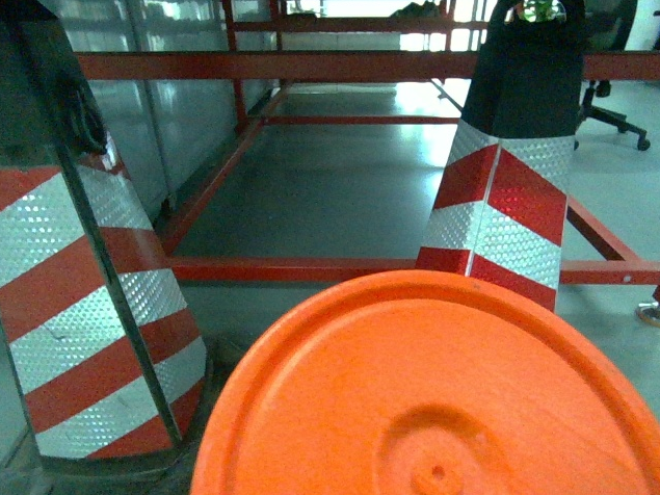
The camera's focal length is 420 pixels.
Q1. distance from camera to the point at (485, 50)? [m] Roughly is fine.
A1. 0.47 m

Q2. distance from camera to the point at (487, 79)? [m] Roughly is fine.
A2. 0.48 m

Q3. distance from camera to the point at (131, 227)? [m] Roughly is fine.
A3. 0.53 m

Q4. distance from camera to the point at (458, 432)? [m] Roughly is fine.
A4. 0.12 m

Q5. distance from camera to the point at (21, 165)? [m] Roughly is fine.
A5. 0.42 m

Q6. distance from camera to the point at (153, 298)? [m] Roughly is fine.
A6. 0.56 m

Q7. What depth does the camera see the point at (221, 345) at? [m] Roughly is fine.
A7. 0.83 m

Q8. Give an estimate of the distance between the point at (131, 227) and the point at (21, 165). [m] Roughly is fine.
A8. 0.14 m

